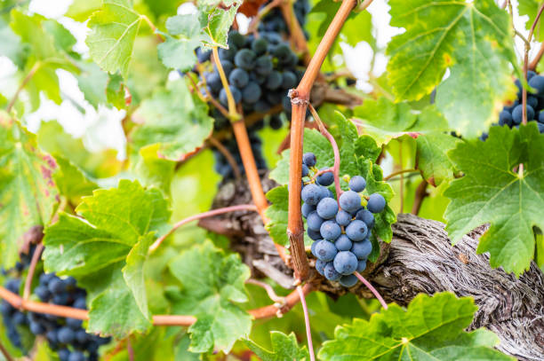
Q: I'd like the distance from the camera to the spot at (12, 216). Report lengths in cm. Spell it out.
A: seventy-four centimetres
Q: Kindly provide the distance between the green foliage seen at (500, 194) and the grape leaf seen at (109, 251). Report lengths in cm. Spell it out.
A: thirty-five centimetres
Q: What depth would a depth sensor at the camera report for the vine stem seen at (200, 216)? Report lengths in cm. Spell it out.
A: seventy-two centimetres
